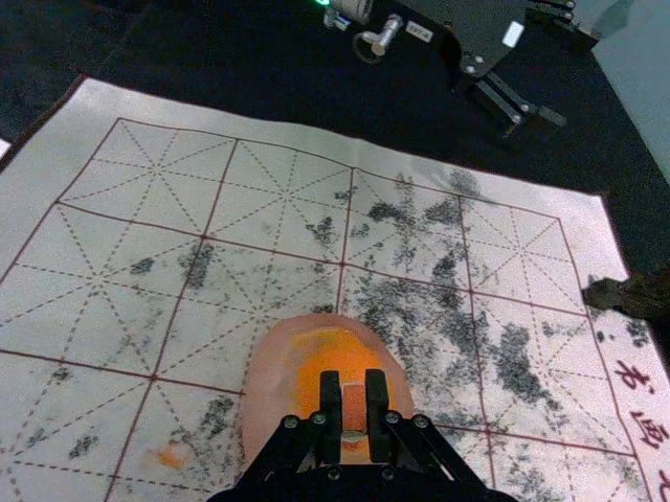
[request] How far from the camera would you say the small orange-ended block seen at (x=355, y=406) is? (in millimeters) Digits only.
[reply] 156
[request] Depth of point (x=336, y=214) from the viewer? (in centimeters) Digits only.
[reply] 31.9
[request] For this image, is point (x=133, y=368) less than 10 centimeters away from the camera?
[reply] Nope
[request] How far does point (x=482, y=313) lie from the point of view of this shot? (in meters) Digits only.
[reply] 0.297
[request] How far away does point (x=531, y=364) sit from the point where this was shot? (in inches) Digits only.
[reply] 11.1
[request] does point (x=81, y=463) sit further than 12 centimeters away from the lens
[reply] Yep
